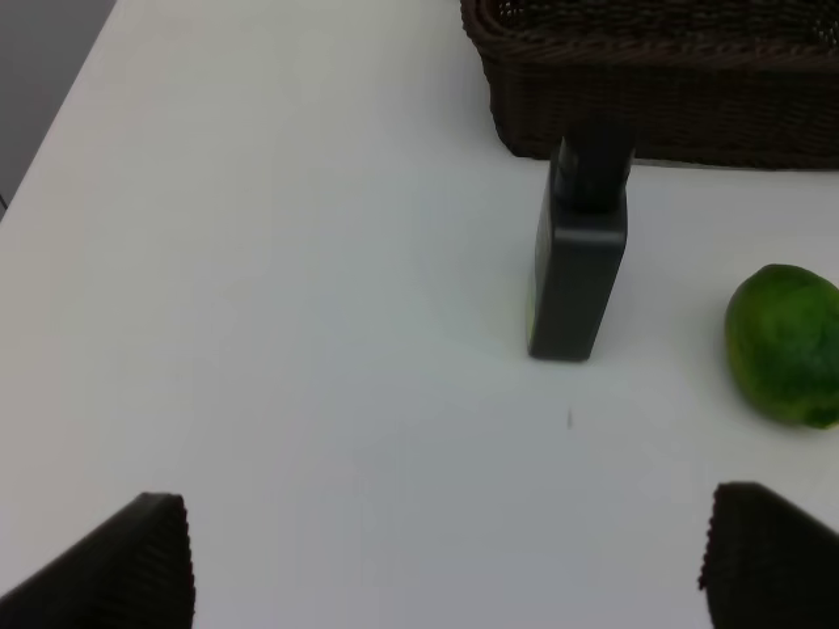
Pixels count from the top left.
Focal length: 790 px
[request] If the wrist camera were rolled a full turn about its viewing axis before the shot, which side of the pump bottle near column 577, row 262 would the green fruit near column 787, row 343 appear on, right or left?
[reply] right
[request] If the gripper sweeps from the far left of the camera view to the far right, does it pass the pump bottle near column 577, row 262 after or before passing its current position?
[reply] after
